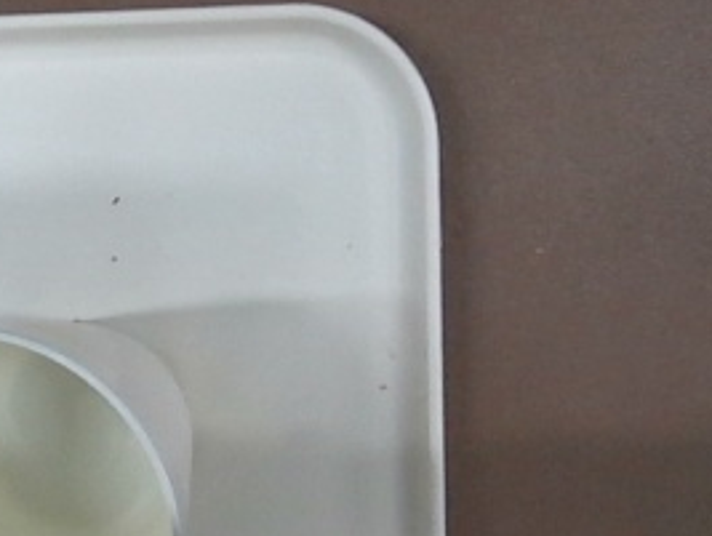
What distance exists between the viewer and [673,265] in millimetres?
259

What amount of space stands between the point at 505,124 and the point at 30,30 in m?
0.119

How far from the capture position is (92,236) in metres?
0.253

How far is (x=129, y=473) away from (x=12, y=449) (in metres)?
0.031

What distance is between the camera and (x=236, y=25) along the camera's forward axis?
24.5 centimetres

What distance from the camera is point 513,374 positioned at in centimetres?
26.0

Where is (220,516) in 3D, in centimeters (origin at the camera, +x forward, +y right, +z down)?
(25.9, -3.4, 6.1)

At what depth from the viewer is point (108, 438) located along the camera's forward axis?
256mm

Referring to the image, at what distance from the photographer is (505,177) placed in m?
0.256

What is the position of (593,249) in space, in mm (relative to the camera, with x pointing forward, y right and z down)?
(258, 57, -5)

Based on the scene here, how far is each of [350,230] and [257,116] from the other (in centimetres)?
3.6

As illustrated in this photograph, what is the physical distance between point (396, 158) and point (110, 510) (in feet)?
0.368

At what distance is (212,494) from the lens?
25.9 centimetres

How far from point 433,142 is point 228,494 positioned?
10.0 centimetres

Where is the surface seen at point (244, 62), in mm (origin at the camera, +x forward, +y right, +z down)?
(249, -28, -50)

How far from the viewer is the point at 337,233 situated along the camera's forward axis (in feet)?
0.830

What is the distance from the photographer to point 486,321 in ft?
0.850

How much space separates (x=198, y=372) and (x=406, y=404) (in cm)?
5.2
